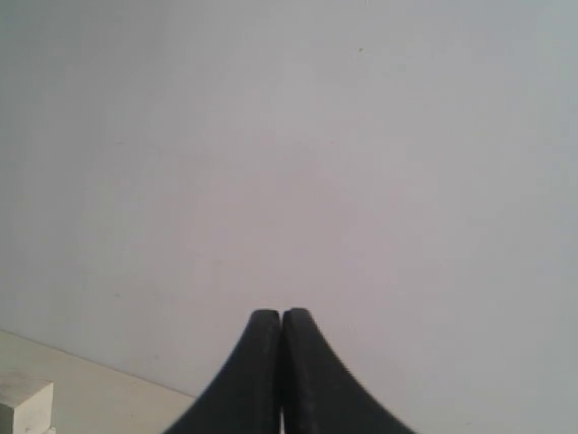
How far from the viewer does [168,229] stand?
73.2 centimetres

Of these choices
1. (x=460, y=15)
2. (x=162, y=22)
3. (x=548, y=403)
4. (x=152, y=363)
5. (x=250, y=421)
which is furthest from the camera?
(x=152, y=363)

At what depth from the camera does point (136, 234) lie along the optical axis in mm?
751

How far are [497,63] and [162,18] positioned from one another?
429 mm

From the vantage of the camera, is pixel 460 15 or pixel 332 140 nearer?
pixel 460 15

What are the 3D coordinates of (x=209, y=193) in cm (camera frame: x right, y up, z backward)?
(-11.2, 3.3, -70.0)

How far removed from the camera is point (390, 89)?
60.2cm

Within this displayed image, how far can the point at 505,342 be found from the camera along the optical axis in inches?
24.34

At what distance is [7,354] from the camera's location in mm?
799

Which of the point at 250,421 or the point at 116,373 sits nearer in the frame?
the point at 250,421

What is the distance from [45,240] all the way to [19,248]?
0.188 ft

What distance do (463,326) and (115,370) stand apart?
53.2 centimetres

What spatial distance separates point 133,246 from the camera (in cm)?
75.7

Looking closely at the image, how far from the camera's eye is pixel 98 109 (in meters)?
0.730

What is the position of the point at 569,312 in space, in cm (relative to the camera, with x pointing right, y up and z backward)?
(32.1, -10.9, -59.1)

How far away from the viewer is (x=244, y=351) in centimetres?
9.5

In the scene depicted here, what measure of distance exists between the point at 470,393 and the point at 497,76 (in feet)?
1.263

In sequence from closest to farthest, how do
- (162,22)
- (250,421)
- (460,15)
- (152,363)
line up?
(250,421)
(460,15)
(162,22)
(152,363)

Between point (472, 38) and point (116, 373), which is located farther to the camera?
point (116, 373)

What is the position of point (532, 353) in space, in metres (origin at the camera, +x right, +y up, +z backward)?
(0.289, -0.161, -0.612)

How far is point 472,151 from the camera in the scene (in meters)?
0.589

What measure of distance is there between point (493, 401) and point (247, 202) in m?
0.399

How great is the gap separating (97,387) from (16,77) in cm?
48.8
